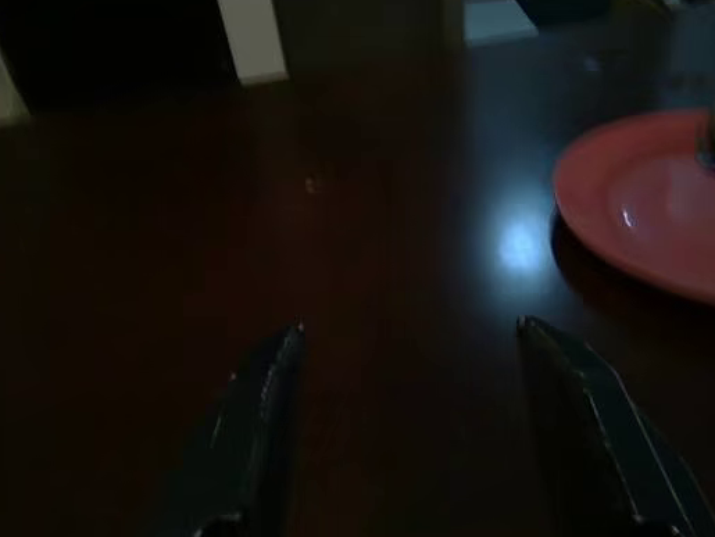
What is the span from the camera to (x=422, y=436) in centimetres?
23.0

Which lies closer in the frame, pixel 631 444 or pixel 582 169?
pixel 631 444

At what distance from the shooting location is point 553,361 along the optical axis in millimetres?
91

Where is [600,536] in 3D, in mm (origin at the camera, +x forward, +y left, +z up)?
(70, -30, -33)

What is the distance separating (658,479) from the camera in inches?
2.64

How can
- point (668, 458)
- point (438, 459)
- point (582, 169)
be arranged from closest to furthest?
point (668, 458) < point (438, 459) < point (582, 169)

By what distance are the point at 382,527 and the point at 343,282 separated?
5.65 inches

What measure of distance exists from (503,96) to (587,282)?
10.33 inches

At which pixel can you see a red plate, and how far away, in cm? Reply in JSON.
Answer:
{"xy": [653, 208], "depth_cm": 34.5}

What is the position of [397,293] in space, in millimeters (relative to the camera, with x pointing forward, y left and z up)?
(305, -22, -13)

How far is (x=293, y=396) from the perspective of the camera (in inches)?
3.77

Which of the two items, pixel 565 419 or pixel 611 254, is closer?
pixel 565 419

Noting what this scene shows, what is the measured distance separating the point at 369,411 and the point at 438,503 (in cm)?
5.0

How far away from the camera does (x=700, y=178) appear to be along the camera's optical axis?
14.06 inches

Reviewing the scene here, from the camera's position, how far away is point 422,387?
251 mm

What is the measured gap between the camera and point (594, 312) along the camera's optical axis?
10.87 inches

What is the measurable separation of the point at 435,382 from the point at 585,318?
8.3cm

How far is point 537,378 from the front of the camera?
0.098 m
